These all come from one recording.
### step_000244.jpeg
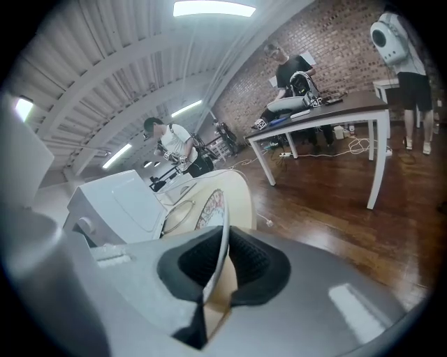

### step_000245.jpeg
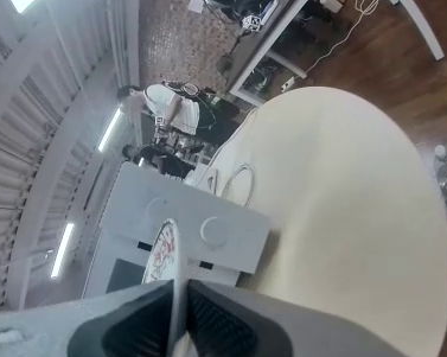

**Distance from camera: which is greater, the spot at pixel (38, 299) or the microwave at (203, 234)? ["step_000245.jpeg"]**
Looks like the spot at pixel (38, 299).

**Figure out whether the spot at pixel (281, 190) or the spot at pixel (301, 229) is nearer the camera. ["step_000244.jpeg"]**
The nearer one is the spot at pixel (301, 229).

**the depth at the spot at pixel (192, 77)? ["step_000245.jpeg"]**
I'd estimate 11.0 ft.

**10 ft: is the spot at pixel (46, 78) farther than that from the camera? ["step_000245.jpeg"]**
no

